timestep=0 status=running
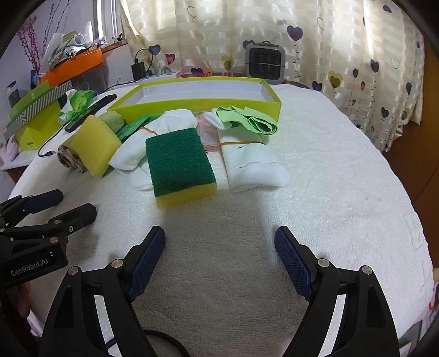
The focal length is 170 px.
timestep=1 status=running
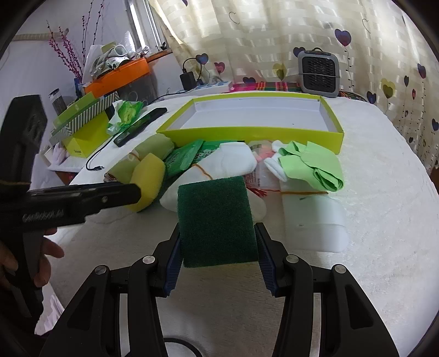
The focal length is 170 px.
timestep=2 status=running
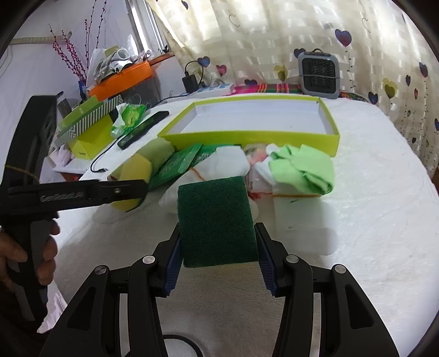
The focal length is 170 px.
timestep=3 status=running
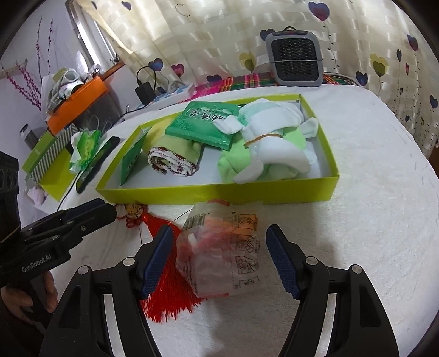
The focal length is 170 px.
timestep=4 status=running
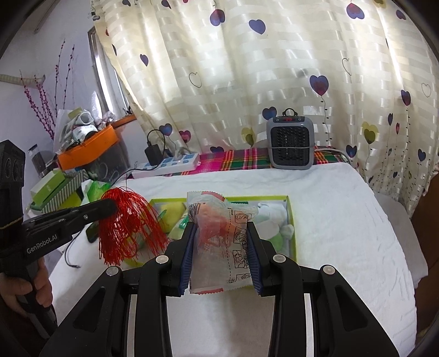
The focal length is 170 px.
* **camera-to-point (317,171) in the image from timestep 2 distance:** 4.5 inches
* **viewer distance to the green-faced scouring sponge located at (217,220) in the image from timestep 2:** 3.8 inches
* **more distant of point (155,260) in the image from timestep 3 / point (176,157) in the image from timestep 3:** point (176,157) in the image from timestep 3
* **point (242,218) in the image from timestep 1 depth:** 3.8 inches
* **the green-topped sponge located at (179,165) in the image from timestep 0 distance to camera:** 4.7 inches
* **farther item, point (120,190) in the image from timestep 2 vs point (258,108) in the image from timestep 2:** point (258,108) in the image from timestep 2
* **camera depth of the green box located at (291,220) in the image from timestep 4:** 9.1 inches
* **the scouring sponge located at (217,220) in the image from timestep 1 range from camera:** 3.8 inches
